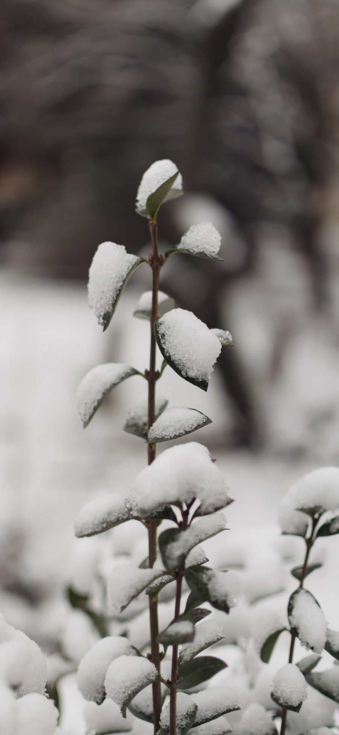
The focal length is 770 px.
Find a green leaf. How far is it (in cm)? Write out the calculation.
Position in the image: (109, 279)
Edge pixels: (98, 323), (119, 244)
Apparent size = sqrt((119 - 98)^2 + (323 - 244)^2) = 82 px
Real size ≈ 4.2 cm
Depth = focal length * real size / apparent size = 770 * 4.2 / 82 = 39.4 cm
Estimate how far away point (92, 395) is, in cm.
42.4
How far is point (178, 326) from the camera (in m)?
0.389
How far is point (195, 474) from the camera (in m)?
0.349
